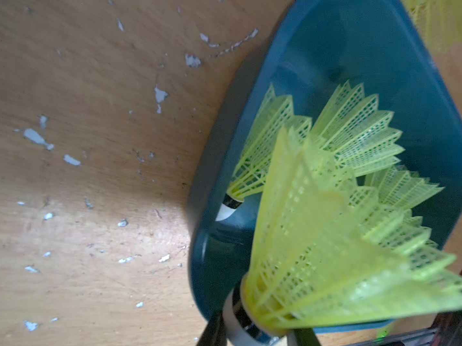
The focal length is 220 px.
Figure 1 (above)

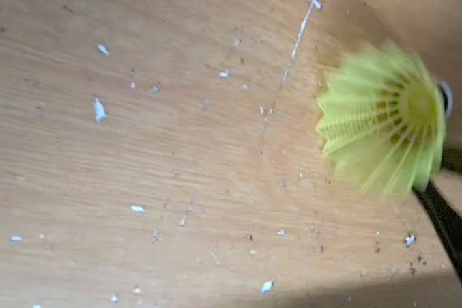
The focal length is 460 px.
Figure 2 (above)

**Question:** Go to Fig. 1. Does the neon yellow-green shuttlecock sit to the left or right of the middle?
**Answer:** right

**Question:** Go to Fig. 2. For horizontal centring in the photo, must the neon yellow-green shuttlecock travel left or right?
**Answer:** left

